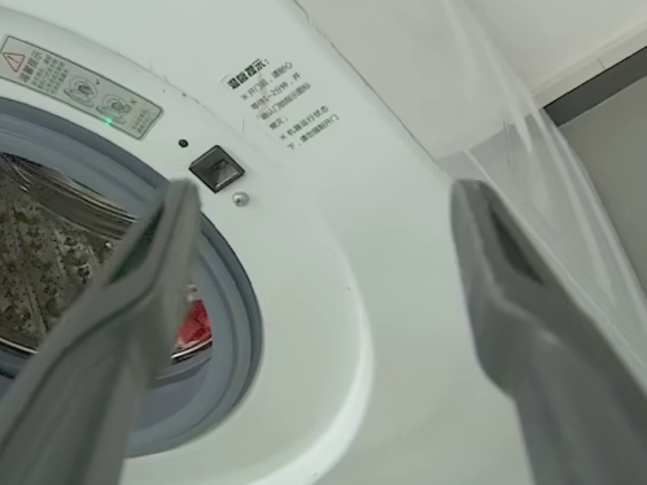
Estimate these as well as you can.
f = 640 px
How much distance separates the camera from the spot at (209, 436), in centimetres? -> 51 centimetres
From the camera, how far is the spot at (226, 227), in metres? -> 0.37 metres
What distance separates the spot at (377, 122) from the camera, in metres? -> 0.29 metres
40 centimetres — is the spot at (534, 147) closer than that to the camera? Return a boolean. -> false
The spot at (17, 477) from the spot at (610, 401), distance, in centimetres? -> 6 centimetres
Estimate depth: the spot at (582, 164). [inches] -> 35 inches
